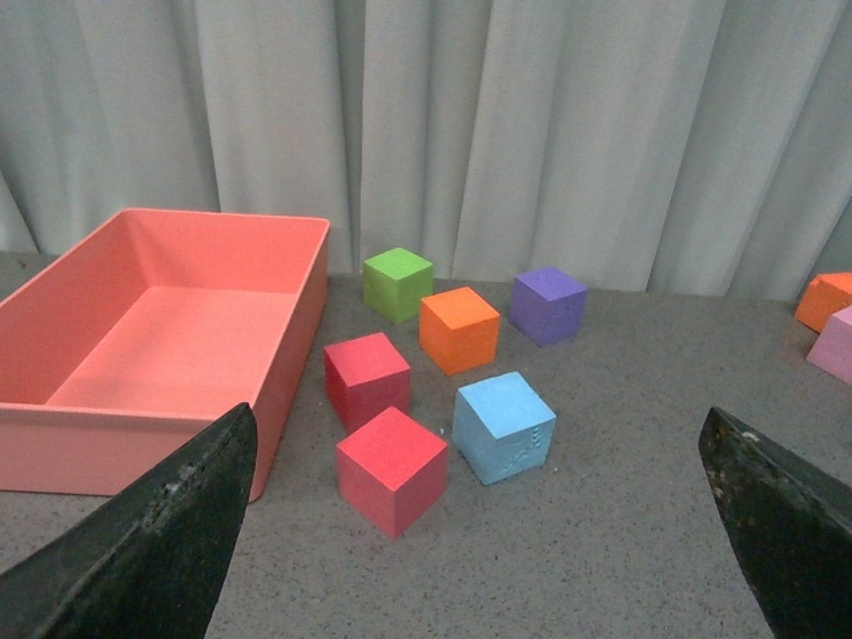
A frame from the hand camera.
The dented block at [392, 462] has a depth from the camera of 37.5 cm.
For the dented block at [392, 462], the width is 8.3 cm.
